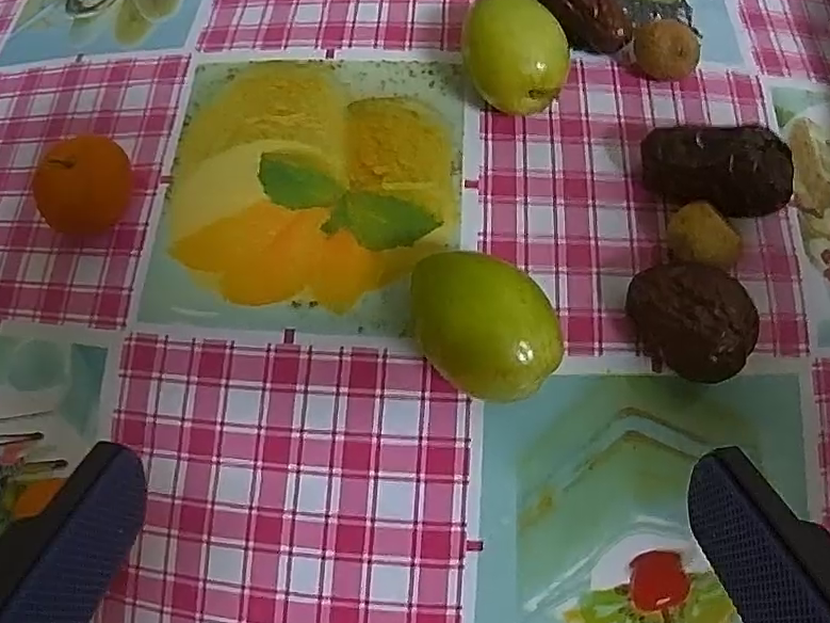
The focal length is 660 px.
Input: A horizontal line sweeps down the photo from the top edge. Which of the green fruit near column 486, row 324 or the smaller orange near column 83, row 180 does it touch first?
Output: the smaller orange
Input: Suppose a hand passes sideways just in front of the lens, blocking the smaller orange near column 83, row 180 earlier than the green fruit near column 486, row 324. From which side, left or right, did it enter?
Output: left
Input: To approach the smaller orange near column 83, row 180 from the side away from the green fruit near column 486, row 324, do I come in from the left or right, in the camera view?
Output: left
